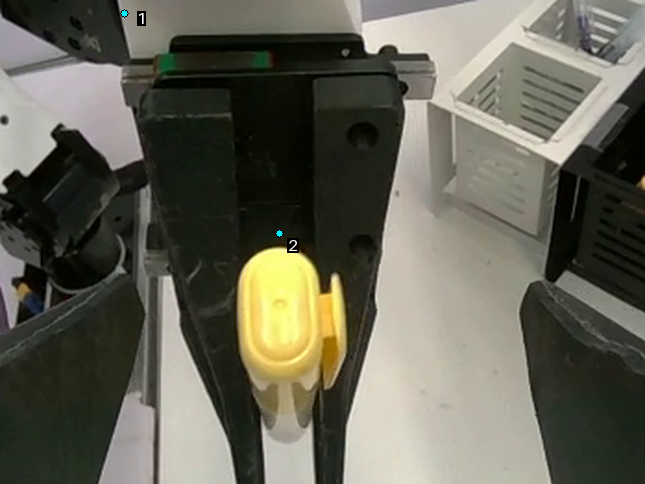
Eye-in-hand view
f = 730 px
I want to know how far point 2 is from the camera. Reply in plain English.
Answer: Relative to the camera, point 2 sits at a depth of 20.1 cm.
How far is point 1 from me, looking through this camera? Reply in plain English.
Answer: Seen from the camera, point 1 lies at a depth of 17.7 cm.
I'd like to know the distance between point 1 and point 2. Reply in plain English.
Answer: distance from point 1 to point 2 is roughly 6.9 cm
